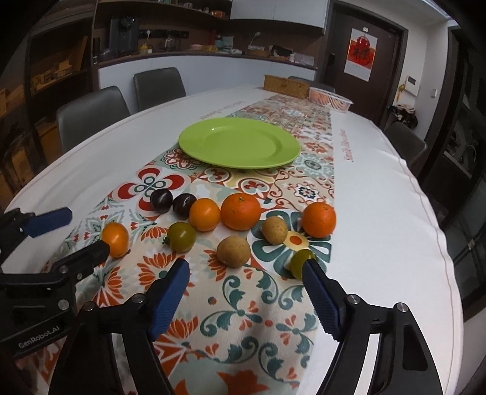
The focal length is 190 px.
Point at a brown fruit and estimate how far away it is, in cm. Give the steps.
Pixel: (234, 251)
Edges: (221, 240), (247, 261)
Apparent size = √((247 - 221)² + (261 - 240)²) = 33 px
Real size ≈ 2.8 cm
Distance from the camera = focal length · real size / apparent size = 190 · 2.8 / 33 = 16.1 cm
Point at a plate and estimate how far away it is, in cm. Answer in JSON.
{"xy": [238, 142], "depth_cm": 33.3}
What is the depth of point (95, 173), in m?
0.24
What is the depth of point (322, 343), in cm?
11.7
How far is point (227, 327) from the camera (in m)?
0.12
